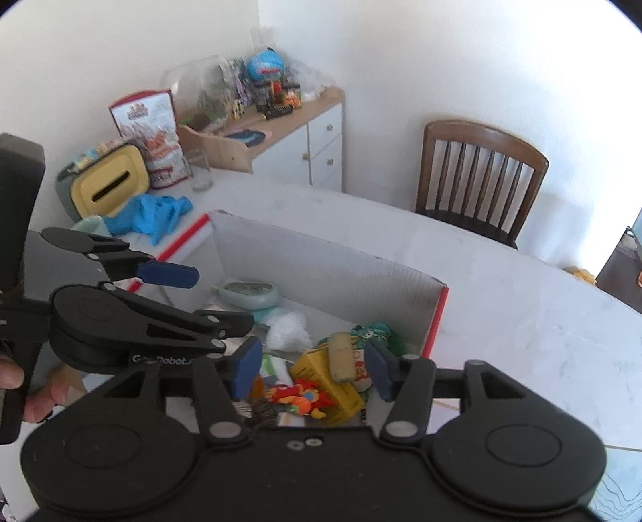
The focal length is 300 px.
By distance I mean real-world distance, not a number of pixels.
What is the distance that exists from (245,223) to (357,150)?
0.961 metres

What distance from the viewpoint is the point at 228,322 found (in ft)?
0.596

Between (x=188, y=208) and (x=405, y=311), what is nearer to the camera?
(x=405, y=311)

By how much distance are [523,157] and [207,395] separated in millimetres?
1071

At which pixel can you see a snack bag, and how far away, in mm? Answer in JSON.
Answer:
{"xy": [150, 138], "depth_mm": 524}

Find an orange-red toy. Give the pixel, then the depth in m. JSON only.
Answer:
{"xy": [301, 399], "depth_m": 0.224}

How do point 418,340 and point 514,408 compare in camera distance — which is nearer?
point 514,408

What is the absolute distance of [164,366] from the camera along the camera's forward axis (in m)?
0.087

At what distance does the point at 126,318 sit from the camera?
11.2 centimetres

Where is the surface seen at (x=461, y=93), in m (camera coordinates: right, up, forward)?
(0.502, 0.609, 0.790)

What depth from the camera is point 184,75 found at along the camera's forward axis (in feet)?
2.048

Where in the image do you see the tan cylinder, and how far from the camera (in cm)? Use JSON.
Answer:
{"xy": [341, 355], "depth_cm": 25.7}

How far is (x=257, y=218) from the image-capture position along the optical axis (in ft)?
1.647

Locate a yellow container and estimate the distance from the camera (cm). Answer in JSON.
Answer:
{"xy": [108, 188], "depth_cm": 48.0}

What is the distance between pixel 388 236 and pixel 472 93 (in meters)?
0.761

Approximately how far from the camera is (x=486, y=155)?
2.805 feet

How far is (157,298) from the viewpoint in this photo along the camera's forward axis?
0.295 m

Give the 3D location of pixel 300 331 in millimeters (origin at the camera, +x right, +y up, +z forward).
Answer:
(-14, -61, 311)

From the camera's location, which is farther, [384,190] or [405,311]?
[384,190]

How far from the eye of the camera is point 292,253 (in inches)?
12.56

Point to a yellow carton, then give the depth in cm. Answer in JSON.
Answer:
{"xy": [325, 375], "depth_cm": 25.3}

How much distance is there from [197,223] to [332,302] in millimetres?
182
